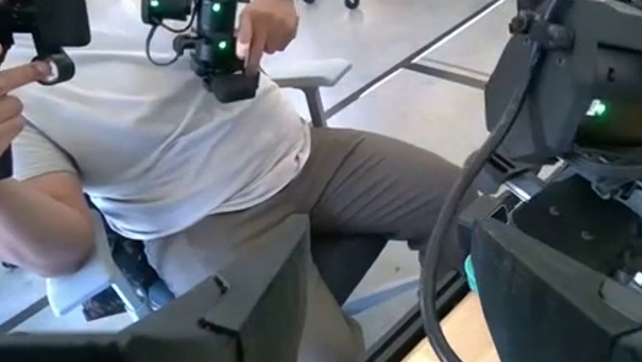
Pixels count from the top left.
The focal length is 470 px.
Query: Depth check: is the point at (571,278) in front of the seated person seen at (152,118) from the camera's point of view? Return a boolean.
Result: true
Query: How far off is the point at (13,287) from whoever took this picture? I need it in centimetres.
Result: 208.3 cm
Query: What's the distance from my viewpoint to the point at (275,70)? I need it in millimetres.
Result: 1031 mm
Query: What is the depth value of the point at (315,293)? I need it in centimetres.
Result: 76.1 cm
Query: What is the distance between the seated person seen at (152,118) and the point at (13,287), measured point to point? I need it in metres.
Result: 1.775 m
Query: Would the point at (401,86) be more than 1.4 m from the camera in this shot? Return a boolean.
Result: true
